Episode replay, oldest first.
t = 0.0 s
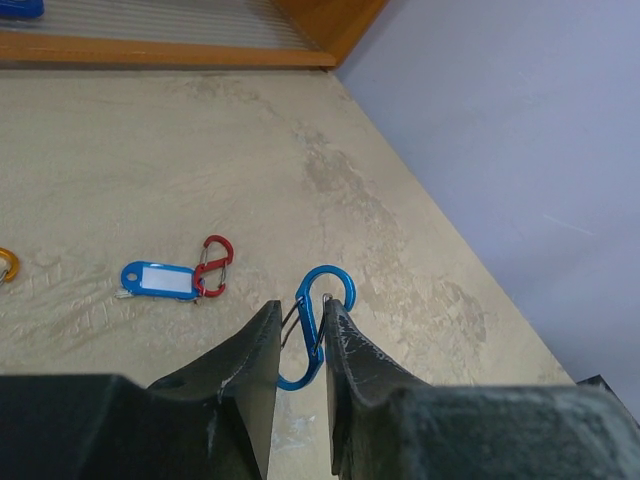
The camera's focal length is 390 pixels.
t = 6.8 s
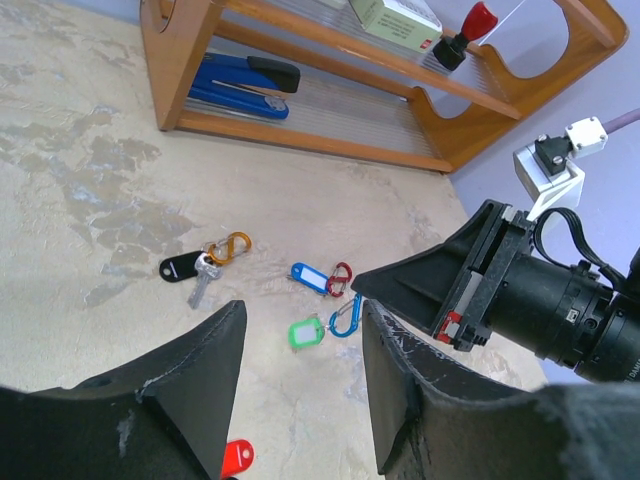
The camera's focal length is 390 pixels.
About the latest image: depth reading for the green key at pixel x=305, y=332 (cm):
37.8
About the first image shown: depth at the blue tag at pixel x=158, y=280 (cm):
23.9
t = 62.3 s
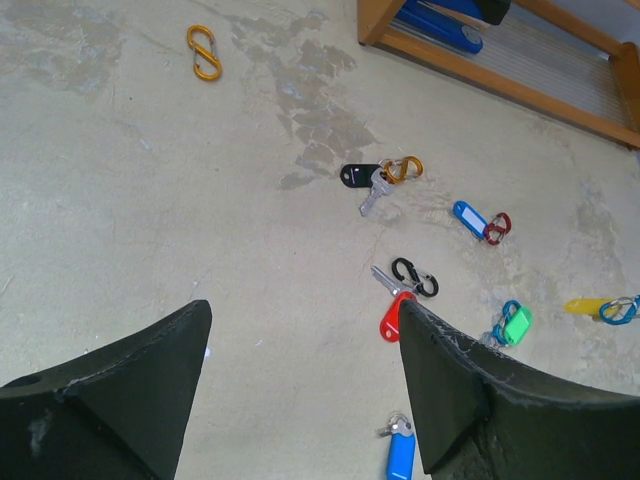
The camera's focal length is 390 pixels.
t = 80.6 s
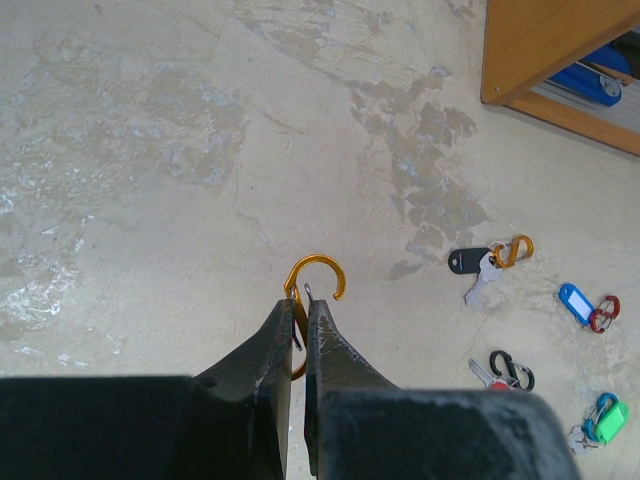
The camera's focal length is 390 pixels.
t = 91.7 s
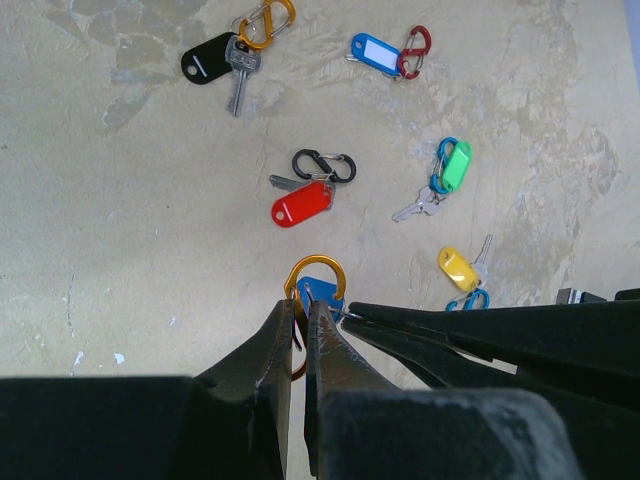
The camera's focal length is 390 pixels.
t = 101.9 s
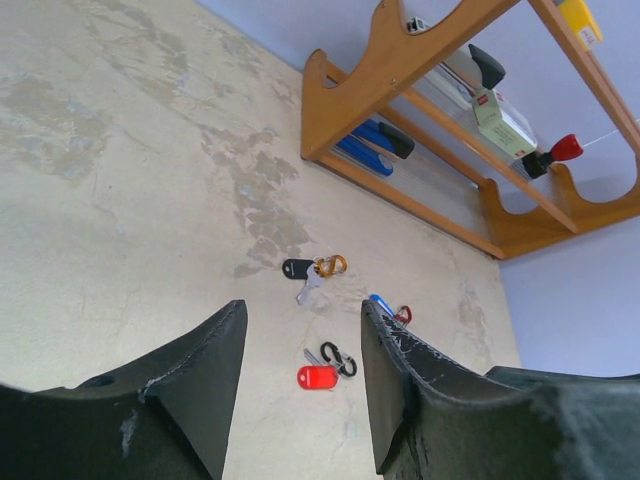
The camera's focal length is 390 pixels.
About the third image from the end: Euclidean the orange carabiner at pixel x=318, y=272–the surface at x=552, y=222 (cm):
24.9
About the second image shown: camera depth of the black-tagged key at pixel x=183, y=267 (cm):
33.9
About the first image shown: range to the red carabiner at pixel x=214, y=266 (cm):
26.6
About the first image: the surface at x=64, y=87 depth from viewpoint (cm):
27.5
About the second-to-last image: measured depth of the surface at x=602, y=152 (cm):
44.8
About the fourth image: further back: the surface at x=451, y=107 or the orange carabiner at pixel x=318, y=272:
surface at x=451, y=107
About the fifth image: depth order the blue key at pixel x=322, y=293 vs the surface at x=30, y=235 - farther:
surface at x=30, y=235
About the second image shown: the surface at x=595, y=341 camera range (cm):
20.7
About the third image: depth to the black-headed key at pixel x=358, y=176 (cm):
35.6
